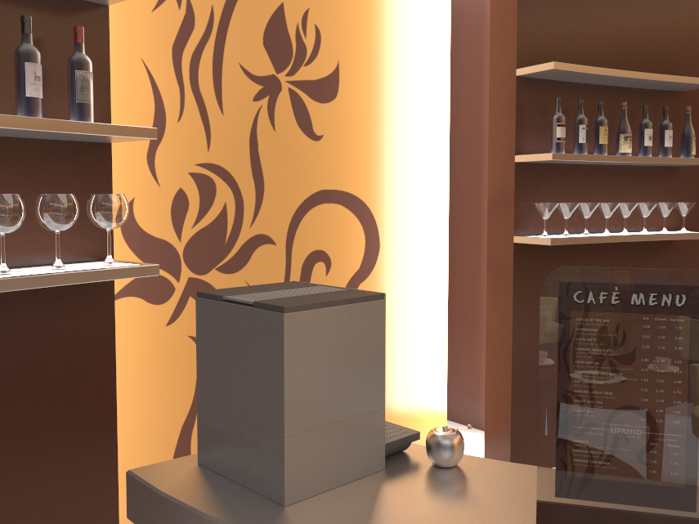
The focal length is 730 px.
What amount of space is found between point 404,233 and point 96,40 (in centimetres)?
244

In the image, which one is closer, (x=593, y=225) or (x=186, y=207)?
(x=186, y=207)

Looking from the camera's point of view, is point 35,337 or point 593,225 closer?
point 35,337

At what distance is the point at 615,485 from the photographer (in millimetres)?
1140

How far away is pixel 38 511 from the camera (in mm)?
2243

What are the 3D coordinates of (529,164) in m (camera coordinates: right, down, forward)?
(0.95, -0.52, 3.86)

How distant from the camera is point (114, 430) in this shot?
8.01 feet

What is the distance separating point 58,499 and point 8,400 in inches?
15.1

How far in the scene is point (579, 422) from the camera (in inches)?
45.1

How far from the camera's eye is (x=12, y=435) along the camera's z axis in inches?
85.1

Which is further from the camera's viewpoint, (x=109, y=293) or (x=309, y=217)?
(x=309, y=217)

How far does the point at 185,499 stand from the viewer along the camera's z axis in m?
1.26

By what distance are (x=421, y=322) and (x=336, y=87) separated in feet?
5.06

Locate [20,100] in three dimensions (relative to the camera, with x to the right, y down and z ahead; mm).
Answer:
(-914, -447, 1974)

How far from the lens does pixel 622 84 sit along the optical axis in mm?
4080

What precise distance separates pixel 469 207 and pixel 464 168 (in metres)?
0.27

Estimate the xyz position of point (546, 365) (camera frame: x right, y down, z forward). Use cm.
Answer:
(31, 16, 115)

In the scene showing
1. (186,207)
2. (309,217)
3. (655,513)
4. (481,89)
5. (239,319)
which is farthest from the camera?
(481,89)

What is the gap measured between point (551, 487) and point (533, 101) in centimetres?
301

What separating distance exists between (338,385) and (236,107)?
2525 mm

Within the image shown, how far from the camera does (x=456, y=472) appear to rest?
4.57ft

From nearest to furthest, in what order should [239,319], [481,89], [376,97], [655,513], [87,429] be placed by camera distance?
[655,513] < [239,319] < [87,429] < [376,97] < [481,89]

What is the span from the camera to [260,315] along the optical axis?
1.25m
